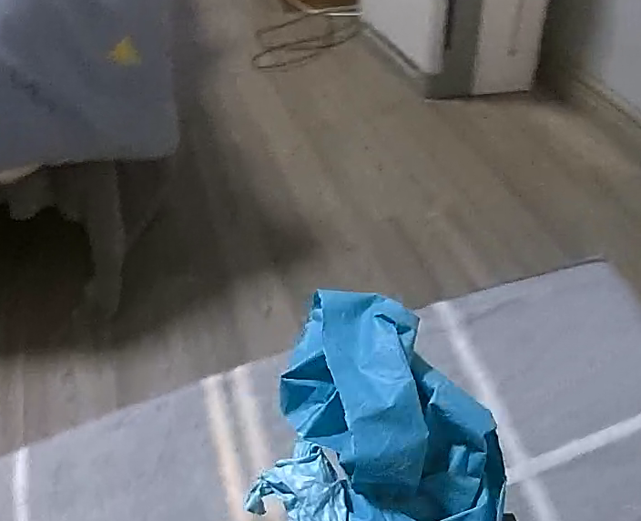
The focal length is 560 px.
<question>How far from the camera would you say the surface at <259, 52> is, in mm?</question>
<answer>1228</answer>
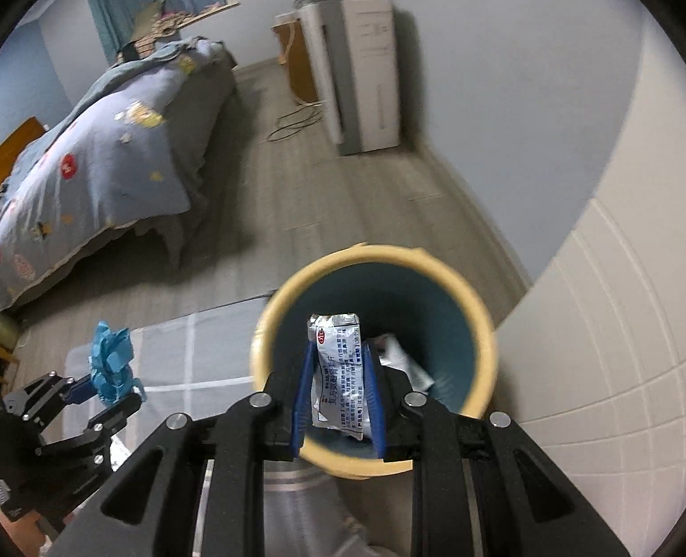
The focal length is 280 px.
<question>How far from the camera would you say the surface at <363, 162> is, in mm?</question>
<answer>883</answer>
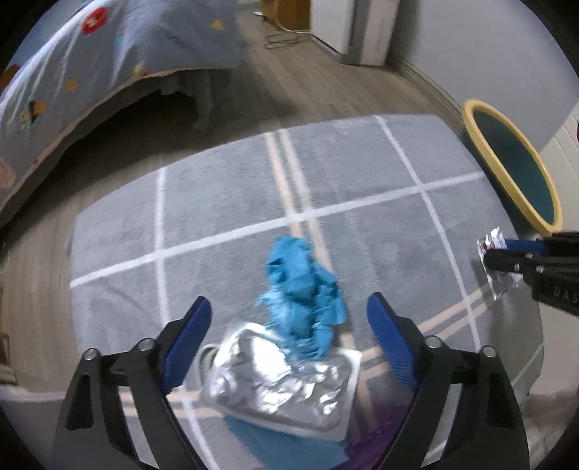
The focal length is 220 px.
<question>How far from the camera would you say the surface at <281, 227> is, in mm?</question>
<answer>175</answer>
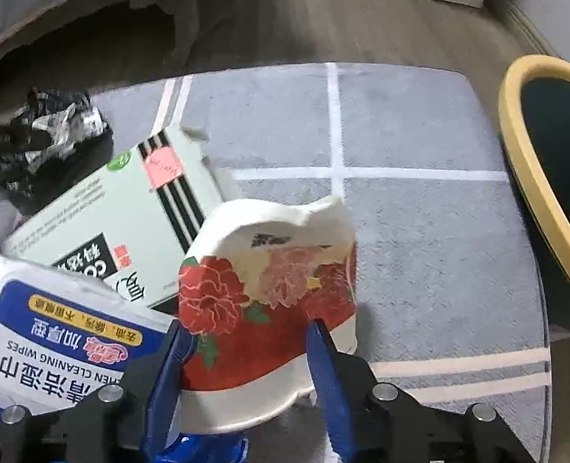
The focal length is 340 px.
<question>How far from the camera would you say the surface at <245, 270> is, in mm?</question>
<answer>104</answer>
